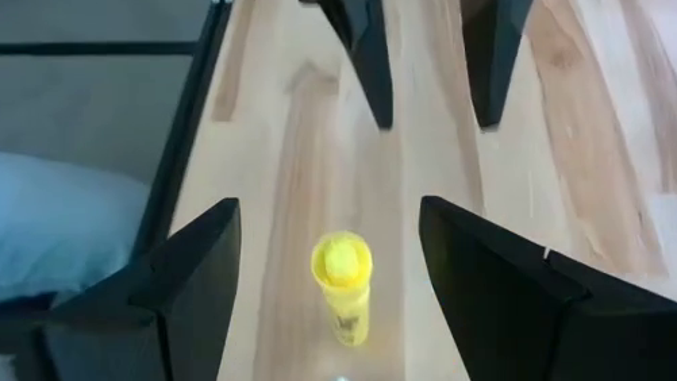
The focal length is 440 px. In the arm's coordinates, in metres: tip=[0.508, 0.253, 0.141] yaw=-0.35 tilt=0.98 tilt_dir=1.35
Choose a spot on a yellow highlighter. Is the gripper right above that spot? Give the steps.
Yellow highlighter: pixel (343, 291)
Where the gripper would land: (348, 254)
Error right in the picture ≈ -0.003 m
Error up in the picture ≈ -0.007 m
Picture right, in the arm's axes = (cos(yaw), sin(yaw)) = (cos(-0.35), sin(-0.35)) = (0.939, -0.343)
Picture up, in the arm's axes = (-sin(yaw), cos(yaw)) = (0.343, 0.939)
Move = error right * picture right + error up * picture up = -0.003 * (0.939, -0.343) + (-0.007) * (0.343, 0.939) = (-0.005, -0.006) m
Goal = tip + move = (0.508, 0.253) + (-0.005, -0.006) = (0.503, 0.247) m
Length of the move = sqrt((-0.005)^2 + (-0.006)^2) = 0.008 m
Lined up (within 0.02 m)? 0.008 < 0.02, so yes
